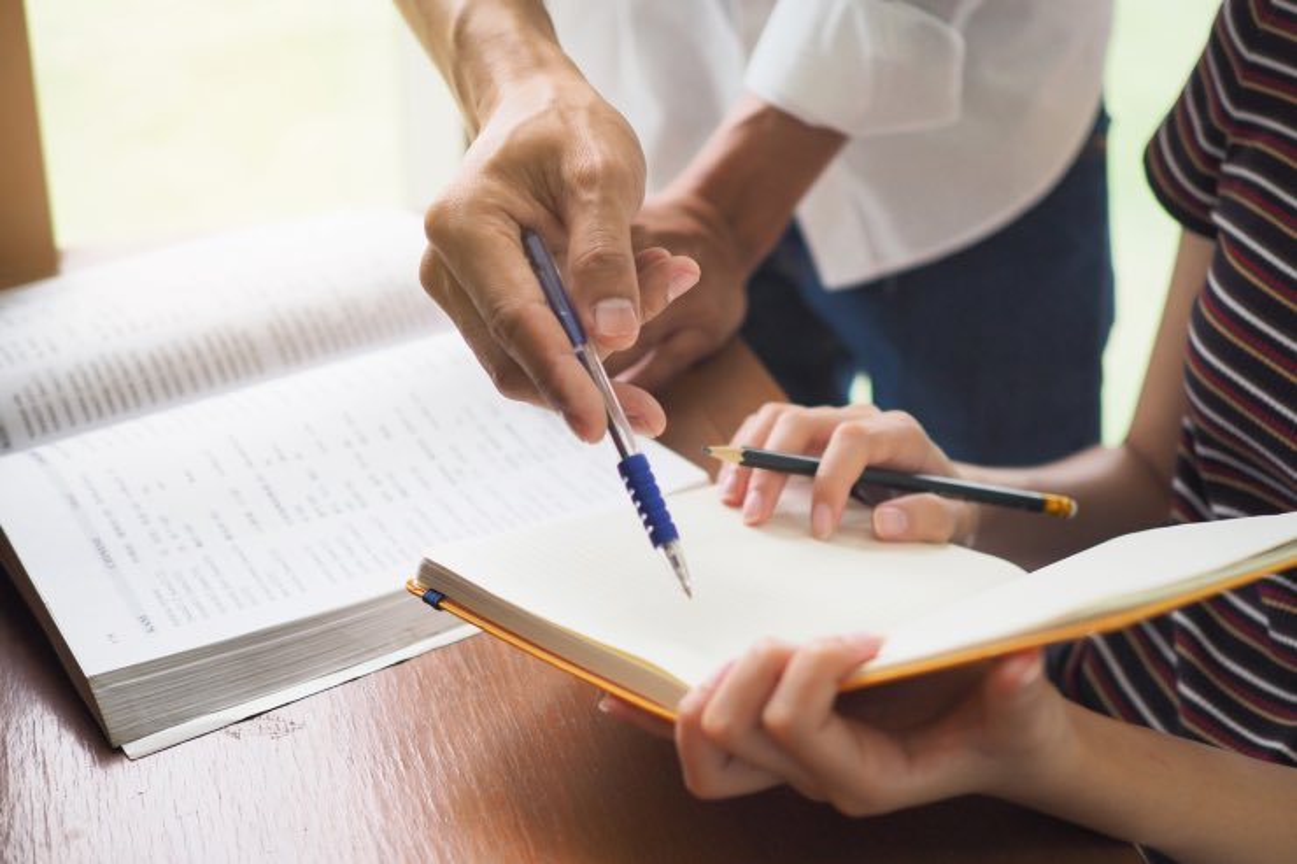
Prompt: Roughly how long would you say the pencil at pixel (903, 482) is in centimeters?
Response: approximately 14.0 cm

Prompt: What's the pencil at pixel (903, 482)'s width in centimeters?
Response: approximately 0.7 cm

